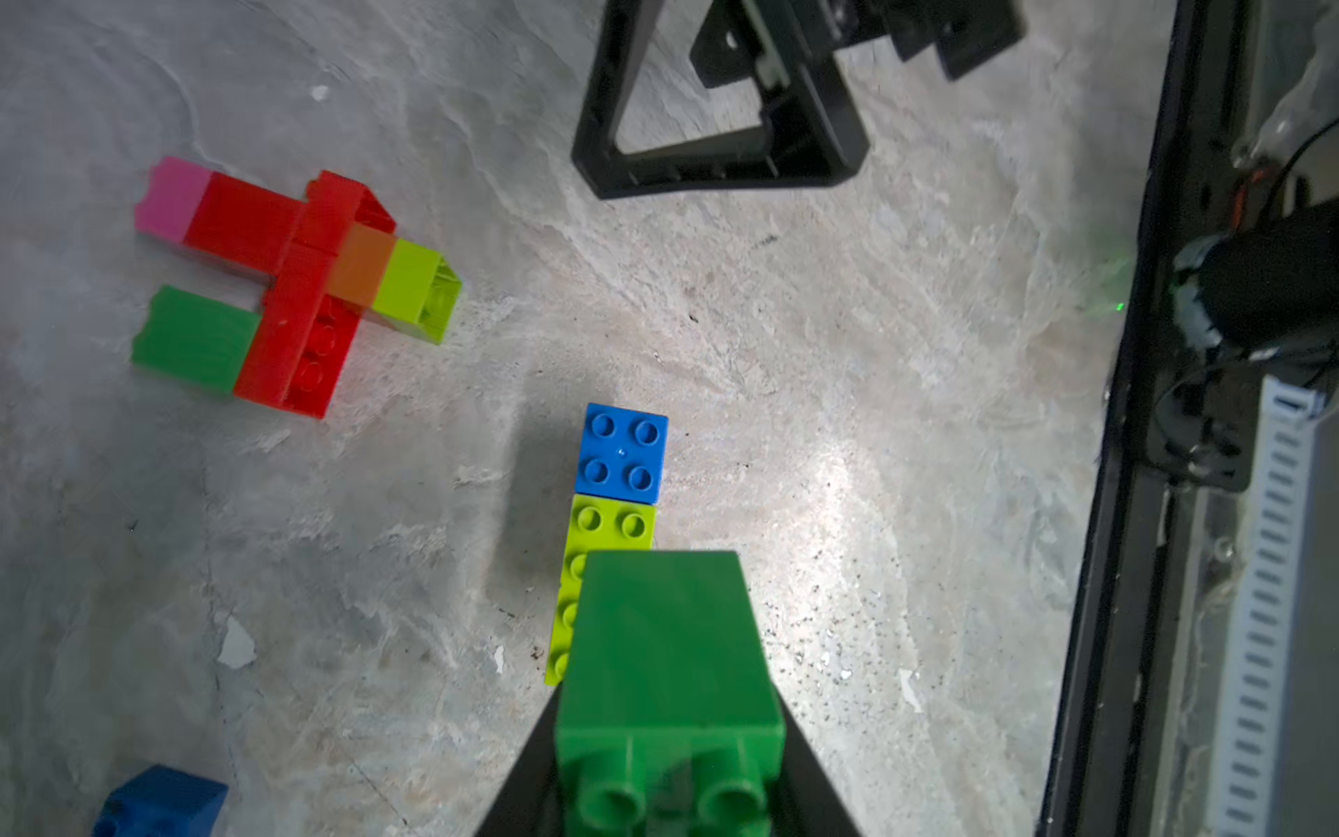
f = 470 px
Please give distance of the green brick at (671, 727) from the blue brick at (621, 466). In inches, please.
4.6 inches

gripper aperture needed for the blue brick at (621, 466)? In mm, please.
31 millimeters

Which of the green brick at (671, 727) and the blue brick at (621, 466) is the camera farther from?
the blue brick

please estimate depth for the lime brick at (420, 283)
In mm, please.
199 millimeters

